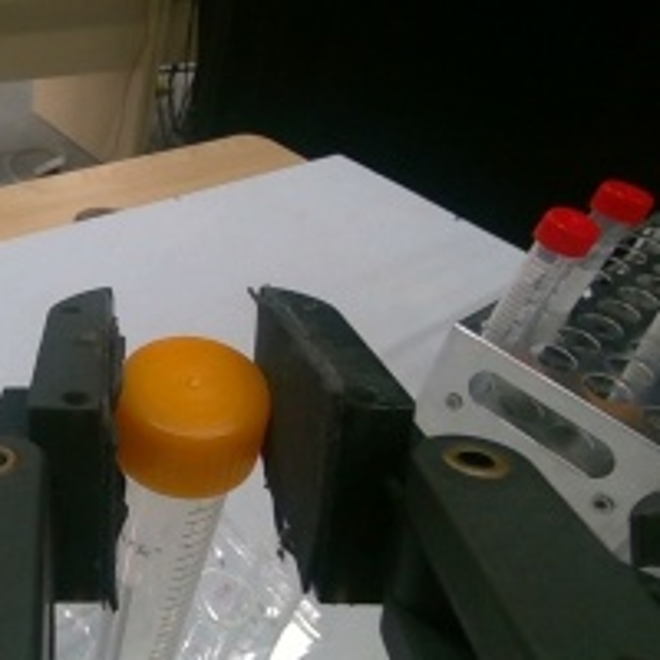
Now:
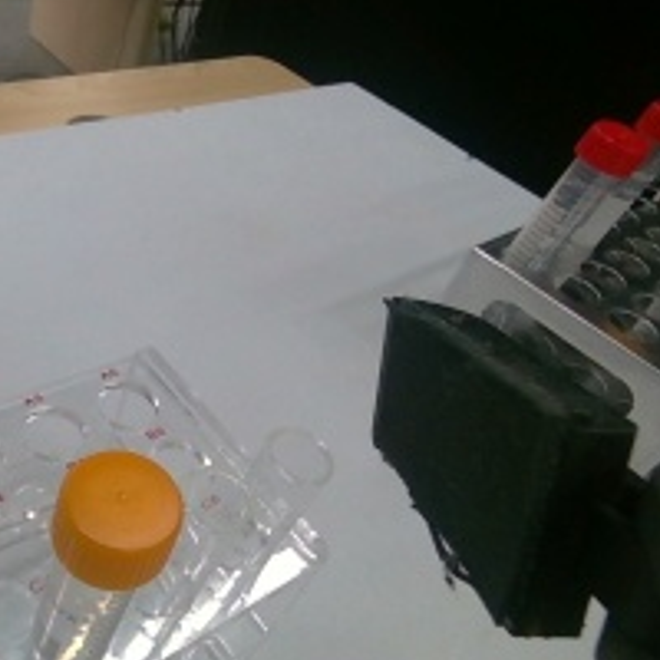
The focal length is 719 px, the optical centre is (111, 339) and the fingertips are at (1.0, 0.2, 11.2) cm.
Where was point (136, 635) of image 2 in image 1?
out of view
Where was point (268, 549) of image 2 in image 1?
[278, 629]
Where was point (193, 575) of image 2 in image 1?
[212, 658]
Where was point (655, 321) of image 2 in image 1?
[629, 383]
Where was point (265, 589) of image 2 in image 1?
out of view
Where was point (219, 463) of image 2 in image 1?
[230, 553]
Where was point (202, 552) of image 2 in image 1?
[220, 635]
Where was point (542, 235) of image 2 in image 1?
[519, 305]
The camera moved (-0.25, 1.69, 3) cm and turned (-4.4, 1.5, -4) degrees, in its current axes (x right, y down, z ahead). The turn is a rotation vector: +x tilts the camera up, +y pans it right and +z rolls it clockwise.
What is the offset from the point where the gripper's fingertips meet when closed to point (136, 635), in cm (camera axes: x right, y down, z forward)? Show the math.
Same point in image 1: out of view, so can't triangulate
Depth by eye ≈ 15.6 cm
Right of the camera = (x − centre x) × depth / focal length = (136 − 111) × 15.6 / 719 = 0.5 cm
Down from the camera = (y − centre y) × depth / focal length = (635 − 339) × 15.6 / 719 = 6.4 cm
Offset = (right, down, depth) − fingertips = (0.5, 6.4, 15.6) − (1.0, 0.2, 11.2) = (-0.5, 6.2, 4.4) cm
Between the fingers? no
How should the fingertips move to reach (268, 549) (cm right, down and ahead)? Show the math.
Same point in image 1: (278, 629)
Lens distortion: small
Without the rotation = (278, 629) rotated by (4.4, -1.5, 4) degrees = (236, 575)
Disparity in x = 236 − 268 = -32 px
Pixels from centre = 236 − 111 = 125 px
Depth = (focal length × move right − pixels from centre × move ahead) / disparity = (719 × (-0.25) − 125 × 3) / (-32) = (-179.75 − 375) / (-32) = -554.75 / (-32) = 17.3 cm
Right of the camera = (x − centre x) × depth / focal length = (268 − 111) × 17.3 / 719 = 3.8 cm
Down from the camera = (y − centre y) × depth / focal length = (549 − 339) × 17.3 / 719 = 5.1 cm
Offset = (right, down, depth) − fingertips = (3.8, 5.1, 17.3) − (1.0, 0.2, 11.2) = (2.8, 4.9, 6.1) cm
Between the fingers? no
